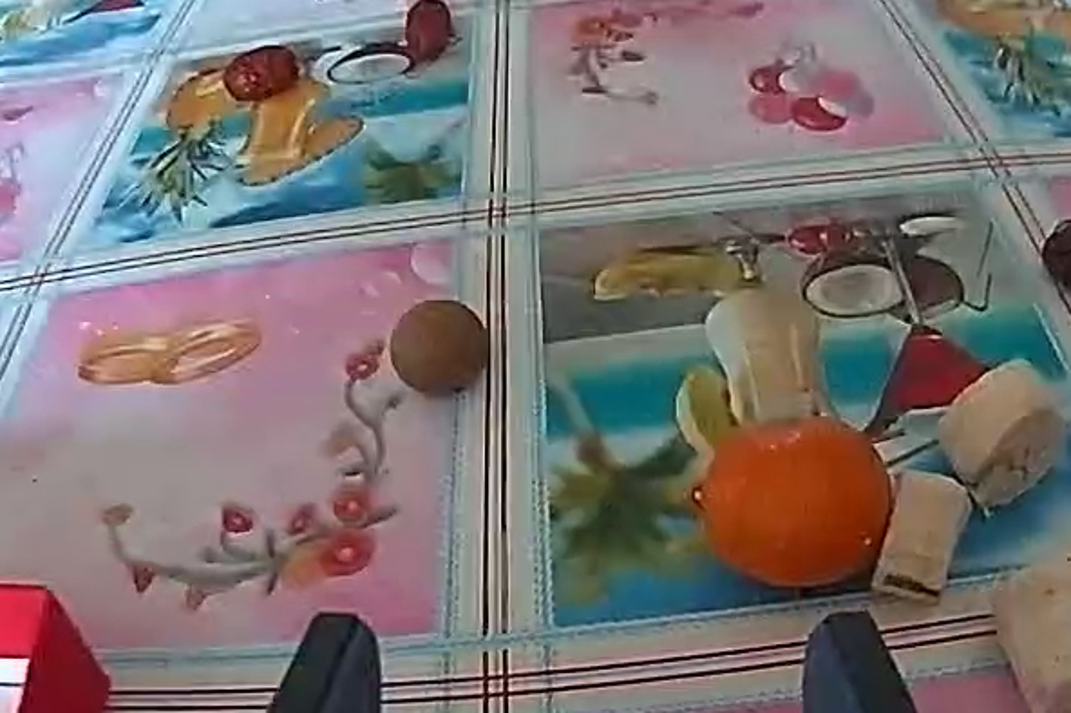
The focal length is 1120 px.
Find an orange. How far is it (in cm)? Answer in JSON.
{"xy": [793, 498], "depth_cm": 19.4}
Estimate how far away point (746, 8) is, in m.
0.392
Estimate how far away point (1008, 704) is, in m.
0.185
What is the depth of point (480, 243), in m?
0.298
